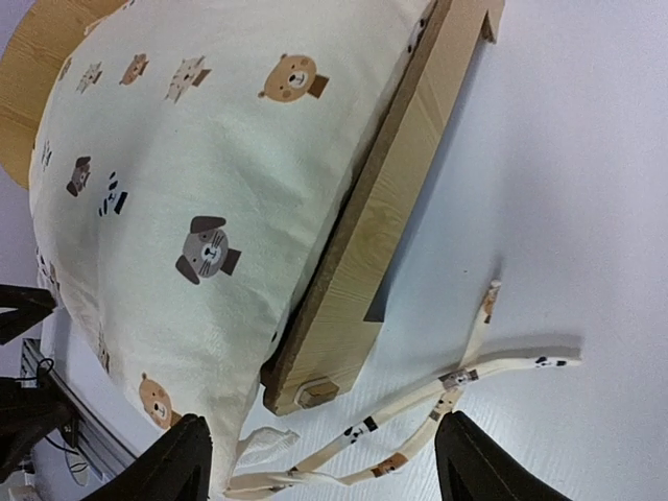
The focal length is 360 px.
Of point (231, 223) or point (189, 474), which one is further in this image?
point (231, 223)

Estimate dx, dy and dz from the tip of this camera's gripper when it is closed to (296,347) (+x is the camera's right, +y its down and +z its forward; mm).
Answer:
(-14, -5, 77)

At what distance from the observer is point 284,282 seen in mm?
153

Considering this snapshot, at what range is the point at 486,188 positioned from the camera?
0.817 feet

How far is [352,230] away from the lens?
171 mm

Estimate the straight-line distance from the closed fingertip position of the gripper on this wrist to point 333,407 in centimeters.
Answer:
19.2

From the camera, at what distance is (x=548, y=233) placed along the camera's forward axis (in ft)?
0.73

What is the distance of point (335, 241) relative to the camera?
171mm

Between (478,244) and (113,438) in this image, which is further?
(113,438)

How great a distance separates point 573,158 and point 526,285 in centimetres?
10.5

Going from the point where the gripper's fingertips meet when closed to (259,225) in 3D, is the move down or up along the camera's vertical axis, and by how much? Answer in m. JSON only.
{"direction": "up", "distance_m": 0.063}

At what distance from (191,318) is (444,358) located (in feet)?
0.58

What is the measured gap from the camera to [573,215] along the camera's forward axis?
0.705 ft

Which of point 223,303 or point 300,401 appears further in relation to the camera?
point 300,401

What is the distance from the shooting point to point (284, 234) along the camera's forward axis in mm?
152

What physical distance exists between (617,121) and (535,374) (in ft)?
0.68

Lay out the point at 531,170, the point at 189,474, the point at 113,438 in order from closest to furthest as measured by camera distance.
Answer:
the point at 189,474 < the point at 531,170 < the point at 113,438

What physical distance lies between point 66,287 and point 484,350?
0.29 meters

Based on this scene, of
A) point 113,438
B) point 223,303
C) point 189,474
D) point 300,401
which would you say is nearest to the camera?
point 189,474

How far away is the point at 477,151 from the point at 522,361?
16.1cm

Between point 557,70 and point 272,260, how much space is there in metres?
0.28

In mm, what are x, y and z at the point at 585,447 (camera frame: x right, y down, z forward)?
(179, 136, 178)

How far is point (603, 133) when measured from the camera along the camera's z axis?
8.30 inches

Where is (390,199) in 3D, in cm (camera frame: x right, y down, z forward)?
(3.4, -2.7, 18.9)

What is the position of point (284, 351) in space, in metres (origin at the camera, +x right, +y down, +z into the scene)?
(-0.021, 0.049, 0.172)

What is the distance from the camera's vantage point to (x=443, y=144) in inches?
10.68

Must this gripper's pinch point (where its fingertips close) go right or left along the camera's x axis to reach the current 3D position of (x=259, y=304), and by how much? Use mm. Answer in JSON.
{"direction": "left", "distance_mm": 28}
